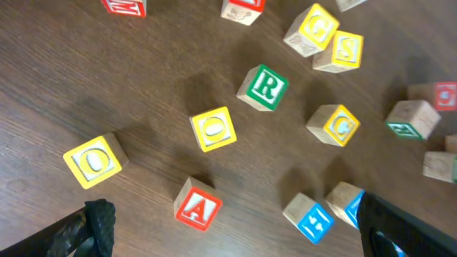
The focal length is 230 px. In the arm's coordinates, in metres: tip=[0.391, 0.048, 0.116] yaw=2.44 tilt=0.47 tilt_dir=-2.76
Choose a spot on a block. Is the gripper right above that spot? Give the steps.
Block: at (97, 159)
Where the gripper would land: (196, 158)
Gap right in the picture ≈ -0.075 m
Gap up in the picture ≈ 0.006 m
Picture right, in the arm's axes = (cos(yaw), sin(yaw)) = (cos(2.44), sin(2.44)) = (-0.764, 0.645)
Picture up, in the arm's axes = (-sin(yaw), cos(yaw)) = (-0.645, -0.764)
Move = gap right × picture right + gap up × picture up = -0.075 × (-0.764, 0.645) + 0.006 × (-0.645, -0.764) = (0.053, -0.053) m
Target = tip + move = (0.391, 0.048) + (0.053, -0.053) = (0.444, -0.005) m
Distance to move = √(0.053² + (-0.053)²) = 0.075 m
Lined up (within 0.02 m)? 0.075 ≥ 0.02, so no
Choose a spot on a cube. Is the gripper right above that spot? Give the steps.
Cube: at (333, 124)
Where the gripper would land: (196, 158)
Gap right in the picture ≈ 0.125 m
Gap up in the picture ≈ 0.034 m
Picture right, in the arm's axes = (cos(yaw), sin(yaw)) = (cos(2.44), sin(2.44)) = (-0.764, 0.645)
Picture up, in the arm's axes = (-sin(yaw), cos(yaw)) = (-0.645, -0.764)
Move = gap right × picture right + gap up × picture up = 0.125 × (-0.764, 0.645) + 0.034 × (-0.645, -0.764) = (-0.117, 0.055) m
Target = tip + move = (0.391, 0.048) + (-0.117, 0.055) = (0.274, 0.103) m
Distance to move = √((-0.117)² + 0.055²) = 0.129 m
Lined up (within 0.02 m)? 0.129 ≥ 0.02, so no
